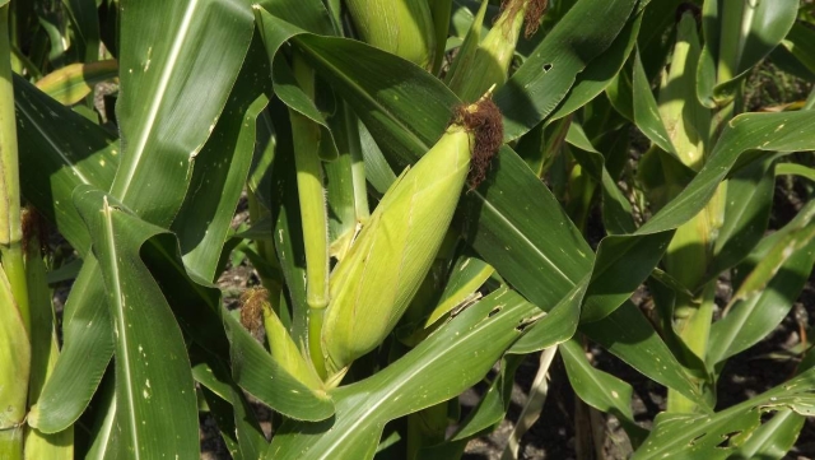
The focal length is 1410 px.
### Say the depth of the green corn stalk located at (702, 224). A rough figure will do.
Approximately 151 cm.

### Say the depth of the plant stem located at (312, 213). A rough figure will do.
Approximately 124 cm.

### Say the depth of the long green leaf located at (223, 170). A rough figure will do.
Approximately 129 cm.

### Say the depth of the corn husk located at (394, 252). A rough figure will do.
Approximately 120 cm.

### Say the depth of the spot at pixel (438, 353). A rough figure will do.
Approximately 132 cm.

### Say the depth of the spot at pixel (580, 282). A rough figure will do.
Approximately 130 cm.

